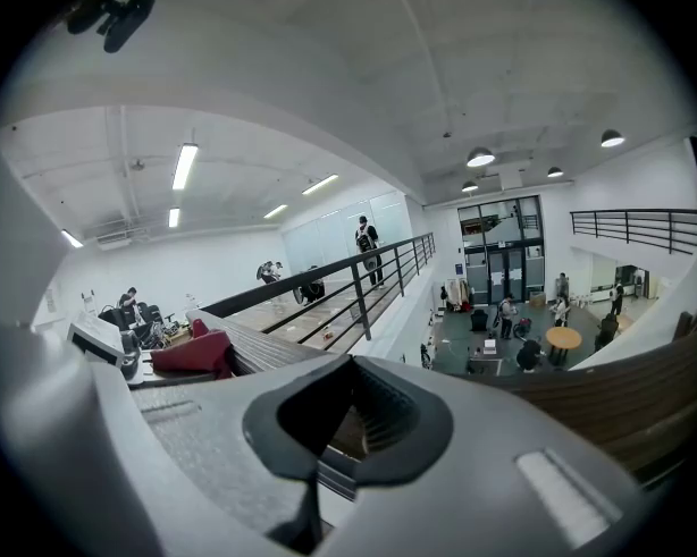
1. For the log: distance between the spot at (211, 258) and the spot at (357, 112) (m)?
5.933 m
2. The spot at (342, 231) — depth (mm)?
5323 mm
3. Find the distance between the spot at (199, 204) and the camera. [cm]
416.0 cm
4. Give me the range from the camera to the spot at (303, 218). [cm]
601.9 cm
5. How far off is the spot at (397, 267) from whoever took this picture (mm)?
2620 mm
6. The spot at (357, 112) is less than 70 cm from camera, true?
No
